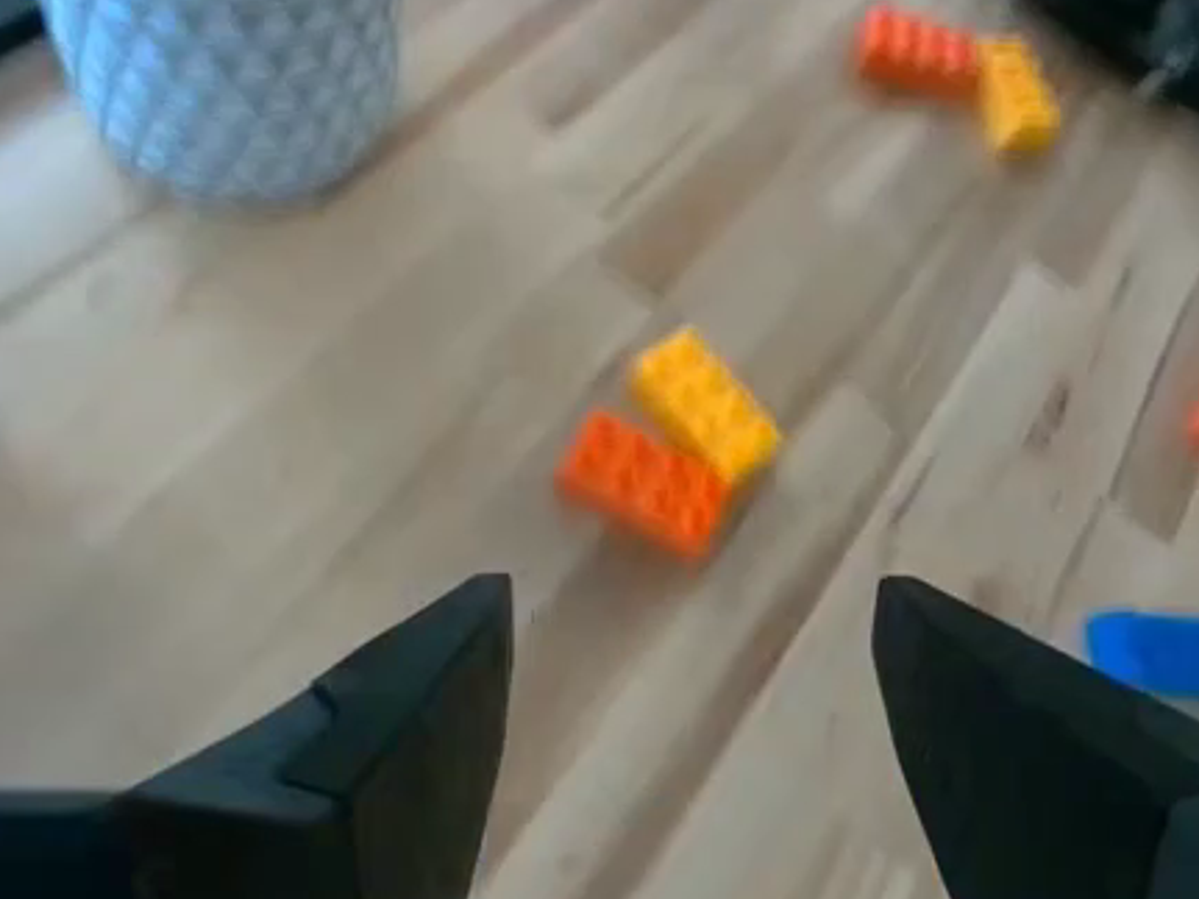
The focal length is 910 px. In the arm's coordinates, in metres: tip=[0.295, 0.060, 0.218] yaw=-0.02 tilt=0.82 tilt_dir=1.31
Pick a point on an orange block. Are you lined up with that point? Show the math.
Orange block: at (624, 474)
Where the gripper would land, going straight down: (493, 799)
Gap right in the image ≈ 0.040 m
Gap up in the image ≈ 0.118 m
Image right, in the arm's axes = (cos(yaw), sin(yaw)) = (cos(-0.02), sin(-0.02)) = (1.000, -0.020)
Image up, in the arm's axes = (-sin(yaw), cos(yaw)) = (0.020, 1.000)
Move = gap right × image right + gap up × image up = 0.040 × (1.000, -0.020) + 0.118 × (0.020, 1.000) = (0.042, 0.117) m
Target = tip + move = (0.295, 0.060) + (0.042, 0.117) = (0.337, 0.177) m
Length of the move = √(0.042² + 0.117²) = 0.124 m
Lined up (within 0.02 m)? 0.124 ≥ 0.02, so no
